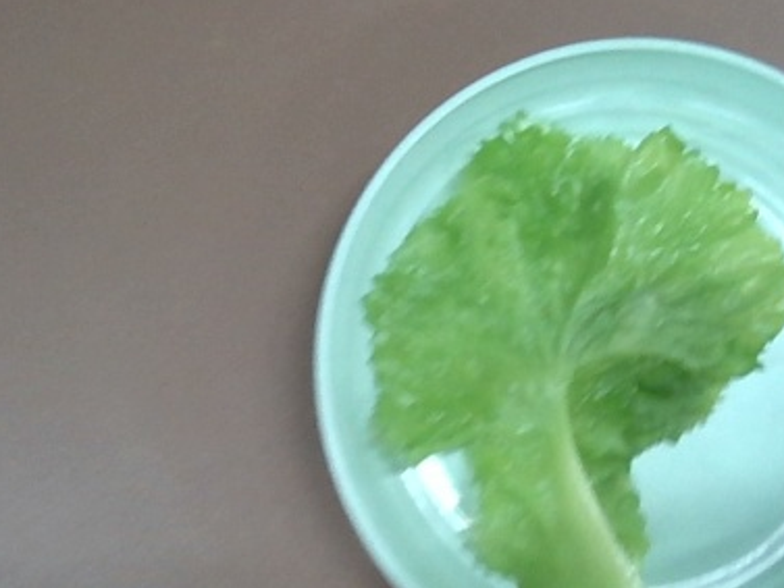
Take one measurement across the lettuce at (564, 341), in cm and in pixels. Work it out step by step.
Actual size ≈ 14.0 cm
Edge pixels: (479, 562), (644, 138)
Apparent size = sqrt((644 - 479)^2 + (562 - 138)^2) = 455 px
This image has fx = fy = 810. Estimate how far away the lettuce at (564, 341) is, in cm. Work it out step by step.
Distance from the camera = focal length * actual size / apparent size = 810 * 14.0 / 455 = 24.9 cm
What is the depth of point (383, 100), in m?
0.263
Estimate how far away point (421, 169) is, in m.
0.242
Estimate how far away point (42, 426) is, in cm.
24.3
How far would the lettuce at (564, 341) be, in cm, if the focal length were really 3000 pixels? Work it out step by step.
Distance from the camera = focal length * actual size / apparent size = 3000 * 14.0 / 455 = 92.3 cm
